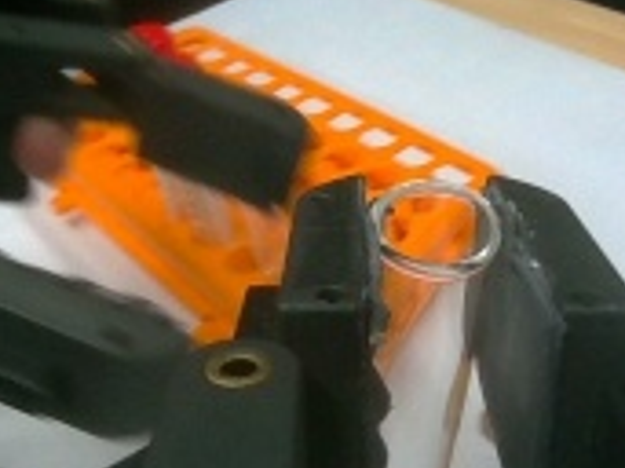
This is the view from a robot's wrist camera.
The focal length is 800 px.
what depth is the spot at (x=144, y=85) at The camera is 17.0 cm from the spot at (x=144, y=85).
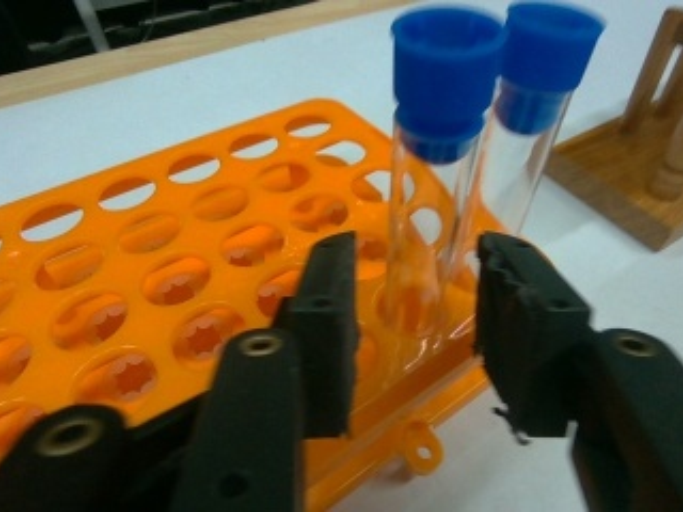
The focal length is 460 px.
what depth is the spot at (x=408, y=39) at The camera is 6.5 cm from the spot at (x=408, y=39).
